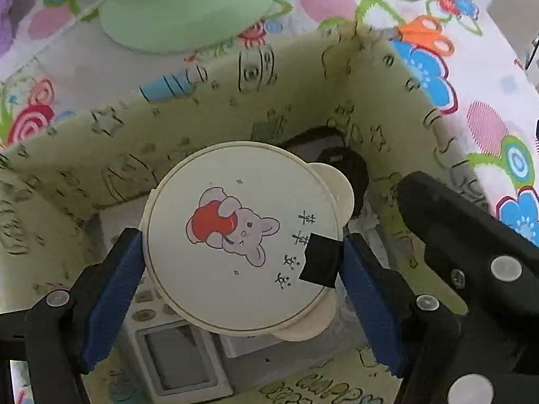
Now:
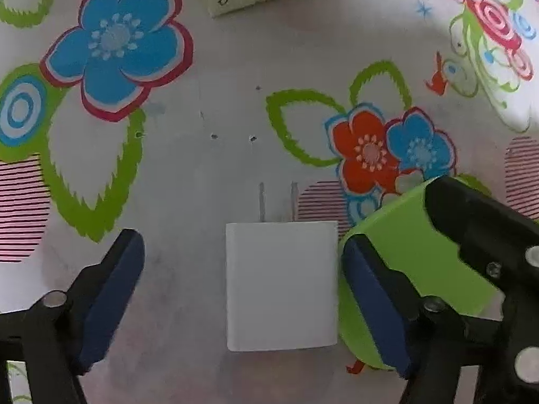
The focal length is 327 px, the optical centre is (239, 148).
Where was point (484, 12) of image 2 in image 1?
hidden
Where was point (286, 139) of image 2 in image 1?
out of view
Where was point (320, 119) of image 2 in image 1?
out of view
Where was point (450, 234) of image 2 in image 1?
on the gripper
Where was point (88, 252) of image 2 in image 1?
out of view
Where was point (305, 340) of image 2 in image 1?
out of view
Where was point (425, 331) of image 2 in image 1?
on the gripper
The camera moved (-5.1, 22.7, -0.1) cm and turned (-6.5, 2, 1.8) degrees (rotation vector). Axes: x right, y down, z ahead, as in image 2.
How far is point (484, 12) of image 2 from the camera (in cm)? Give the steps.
Match in image 1: hidden, so can't triangulate
Depth by eye ~ 17.5 cm
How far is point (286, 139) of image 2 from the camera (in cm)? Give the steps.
Match in image 1: out of view, so can't triangulate
Depth by eye ~ 14.3 cm
